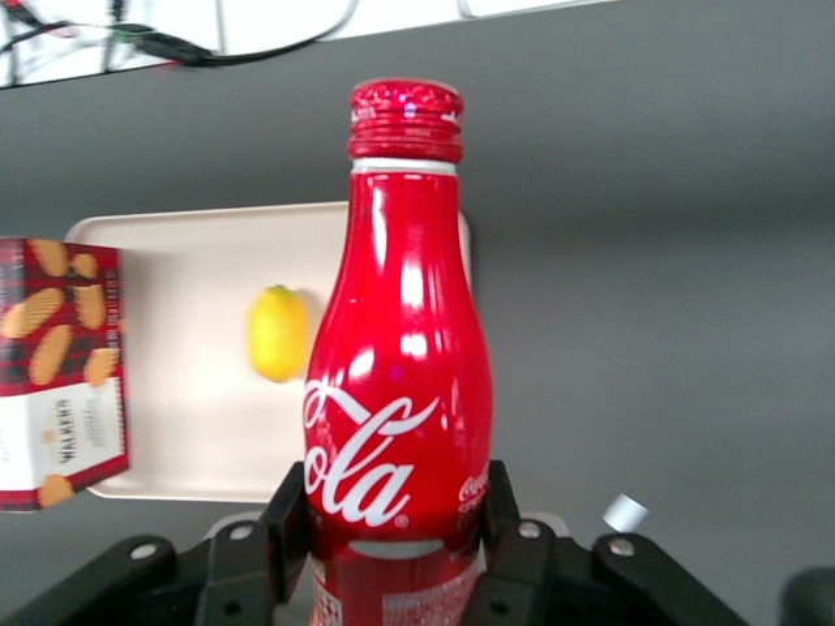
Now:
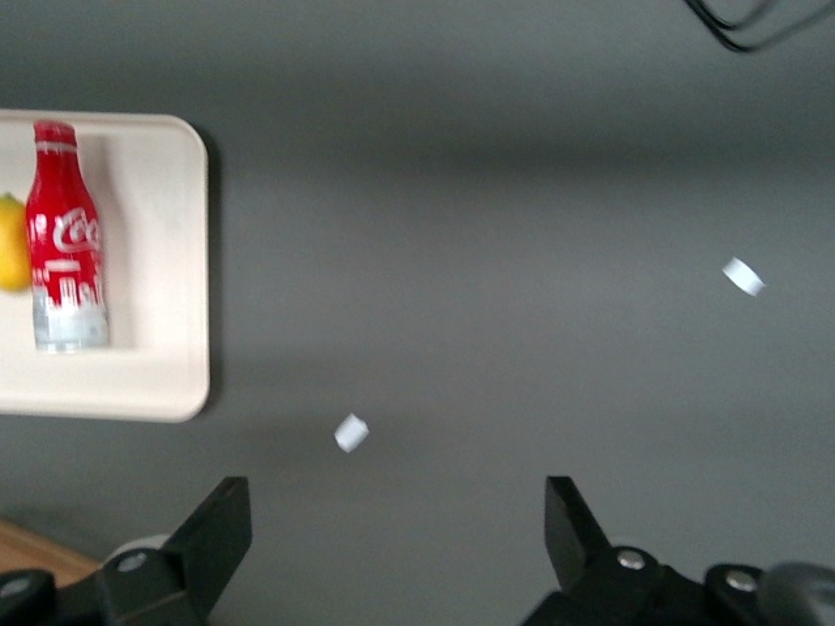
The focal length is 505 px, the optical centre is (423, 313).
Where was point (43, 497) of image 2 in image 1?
[297, 602]
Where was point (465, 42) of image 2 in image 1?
[734, 100]
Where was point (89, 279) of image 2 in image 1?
hidden
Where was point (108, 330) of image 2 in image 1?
hidden
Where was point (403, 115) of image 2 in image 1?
[672, 181]
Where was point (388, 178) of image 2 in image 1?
[659, 246]
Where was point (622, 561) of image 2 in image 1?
on the gripper
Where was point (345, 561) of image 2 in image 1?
out of view
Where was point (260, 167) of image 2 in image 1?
[520, 246]
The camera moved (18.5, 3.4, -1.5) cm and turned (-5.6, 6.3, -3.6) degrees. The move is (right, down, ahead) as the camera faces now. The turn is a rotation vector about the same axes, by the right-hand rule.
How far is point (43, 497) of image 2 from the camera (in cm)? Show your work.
In image 1: (297, 602)
Lens distortion: small
With the camera's turn undone = (297, 602) rotated by (5.6, -6.3, 3.6) degrees = (228, 539)
Parallax in x = 228 - 43 = 185 px
Pixels from centre = 228 - 423 = -195 px
Depth = (focal length * move right - pixels from centre * move ahead) / parallax = (505 * 18.5 - (-195) * (-1.5)) / 185 = (9342.5 - 292.5) / 185 = 9050 / 185 = 48.9 cm
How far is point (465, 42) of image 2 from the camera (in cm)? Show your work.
In image 1: (734, 100)
Lens distortion: small
With the camera's turn undone = (734, 100) rotated by (5.6, -6.3, 3.6) degrees = (687, 73)
Parallax in x = 687 - 465 = 222 px
Pixels from centre = 687 - 423 = 264 px
Depth = (focal length * move right - pixels from centre * move ahead) / parallax = (505 * 18.5 - 264 * (-1.5)) / 222 = (9342.5 - (-396)) / 222 = 9738.5 / 222 = 43.9 cm
